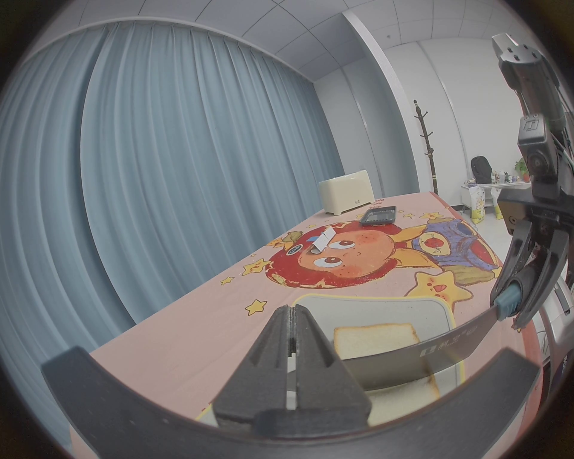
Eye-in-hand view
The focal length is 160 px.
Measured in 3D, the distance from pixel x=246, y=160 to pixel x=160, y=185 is 22.6 inches.
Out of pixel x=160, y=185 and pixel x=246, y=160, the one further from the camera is pixel x=246, y=160.
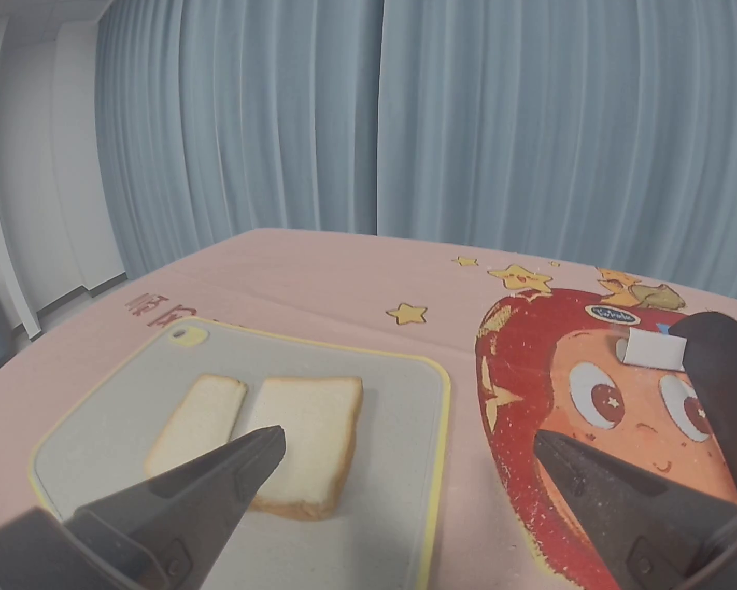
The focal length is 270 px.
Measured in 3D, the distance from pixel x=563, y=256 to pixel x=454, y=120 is 20.9 inches.
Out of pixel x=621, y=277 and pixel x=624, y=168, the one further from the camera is pixel x=624, y=168.
